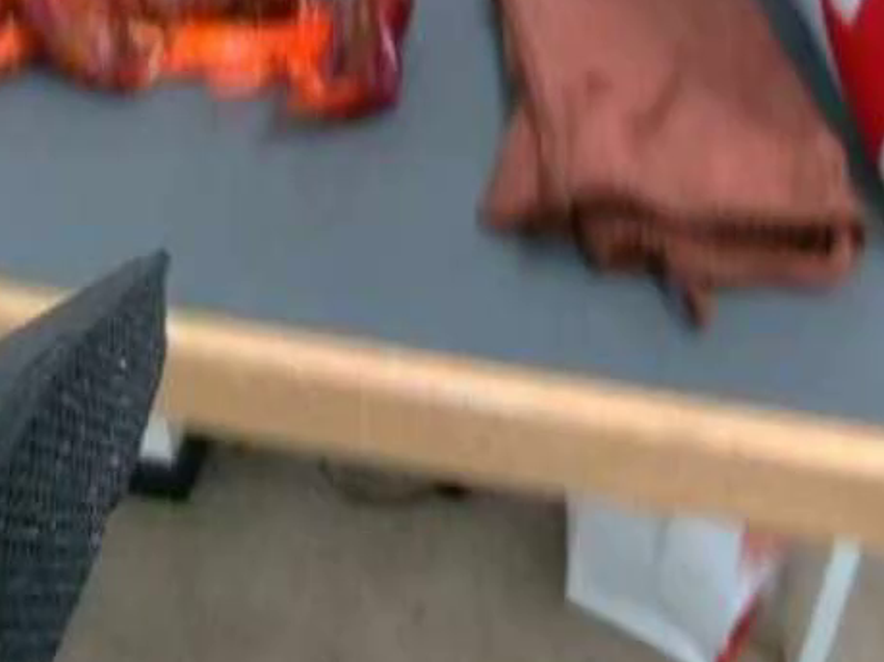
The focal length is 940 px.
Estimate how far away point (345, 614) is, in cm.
113.4
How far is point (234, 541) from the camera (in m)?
1.20
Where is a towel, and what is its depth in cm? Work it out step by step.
Position in the image: (667, 106)
Endpoints: (508, 126), (841, 138)
Apparent size = sqrt((841 - 508)**2 + (138 - 126)**2) = 333 px
Actual size ~ 11.2 cm
Distance = focal length * actual size / apparent size = 940 * 11.2 / 333 = 31.6 cm
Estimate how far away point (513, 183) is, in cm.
31.1
